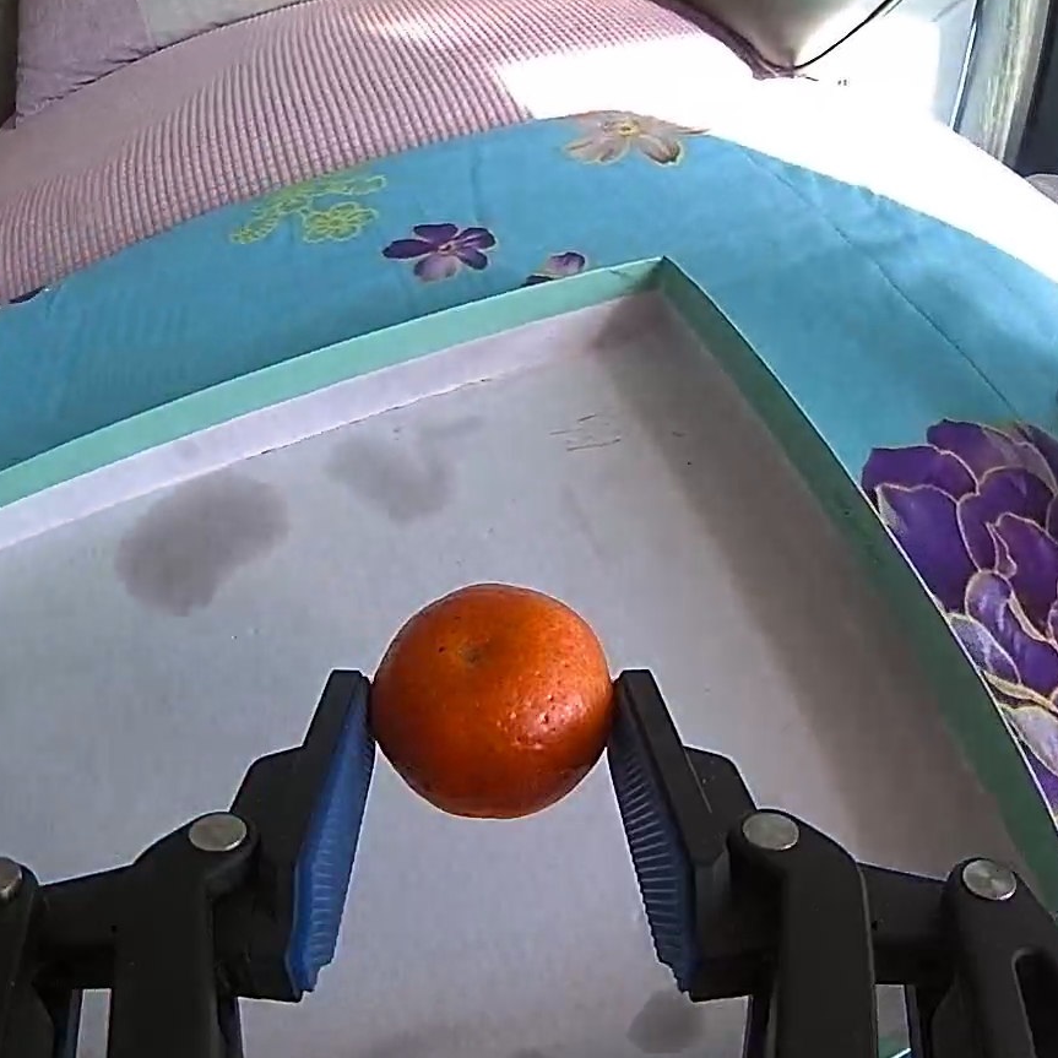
how wide would u say the orange at (489,693) is
Tell me briefly. About 3.7 cm, judging by the image.
The blue floral cloth and the orange at (489,693): which of them is farther from the lens? Tell me briefly. It's the blue floral cloth.
